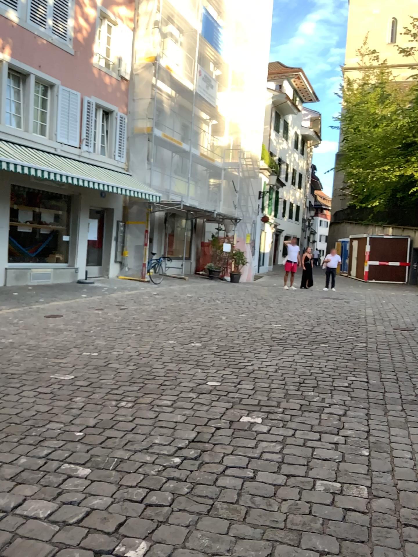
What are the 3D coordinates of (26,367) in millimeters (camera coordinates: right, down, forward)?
(-1743, 914, 4469)

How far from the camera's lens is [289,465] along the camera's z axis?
2.57 meters

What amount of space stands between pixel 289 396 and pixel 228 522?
5.74 feet

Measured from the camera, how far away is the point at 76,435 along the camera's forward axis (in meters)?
2.95

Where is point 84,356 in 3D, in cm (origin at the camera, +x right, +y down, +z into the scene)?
(-129, 88, 488)

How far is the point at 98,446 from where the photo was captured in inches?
110

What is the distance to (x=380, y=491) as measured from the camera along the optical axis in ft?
7.59

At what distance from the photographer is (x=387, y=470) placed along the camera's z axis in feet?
8.30

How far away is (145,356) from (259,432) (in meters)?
2.13

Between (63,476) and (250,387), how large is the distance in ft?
6.08

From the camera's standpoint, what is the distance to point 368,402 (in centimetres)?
359

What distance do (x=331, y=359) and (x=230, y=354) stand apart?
3.42ft

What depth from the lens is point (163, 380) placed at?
4082 mm

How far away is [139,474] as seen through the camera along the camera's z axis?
8.08ft

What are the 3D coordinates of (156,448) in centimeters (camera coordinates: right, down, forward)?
(-31, 104, 277)

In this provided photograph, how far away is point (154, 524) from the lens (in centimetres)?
206

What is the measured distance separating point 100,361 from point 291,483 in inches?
110
